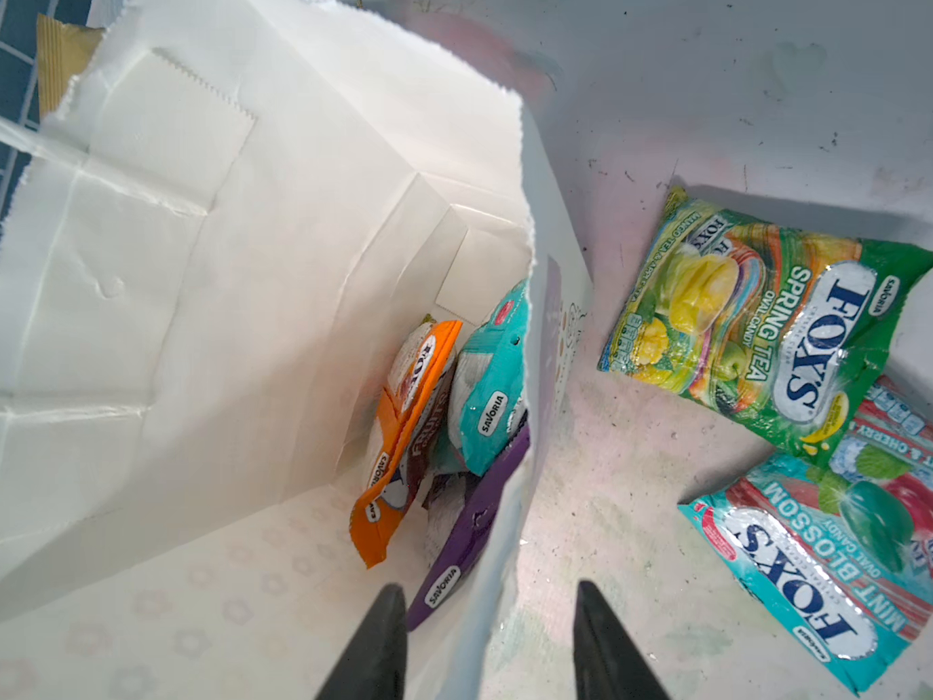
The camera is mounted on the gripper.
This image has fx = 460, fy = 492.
the Spring Tea packet at column 771, row 328 depth (from camera) (centimetres) = 28
the Spring Tea packet at column 771, row 328 offset left or right of the jaws (centimetres) = right by 18
